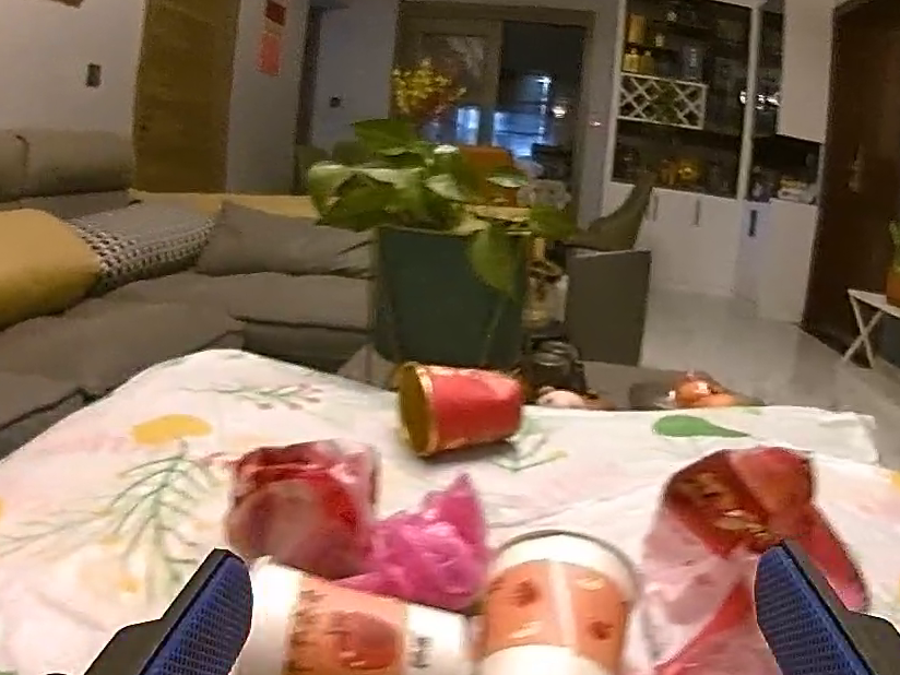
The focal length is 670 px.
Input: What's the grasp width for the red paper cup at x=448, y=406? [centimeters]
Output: 6.0
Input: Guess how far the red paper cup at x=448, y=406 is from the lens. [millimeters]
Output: 482
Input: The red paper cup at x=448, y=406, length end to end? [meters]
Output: 0.096
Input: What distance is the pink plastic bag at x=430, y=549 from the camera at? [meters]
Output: 0.296
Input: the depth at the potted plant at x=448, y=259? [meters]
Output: 0.668
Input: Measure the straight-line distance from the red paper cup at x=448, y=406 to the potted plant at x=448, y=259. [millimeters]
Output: 234
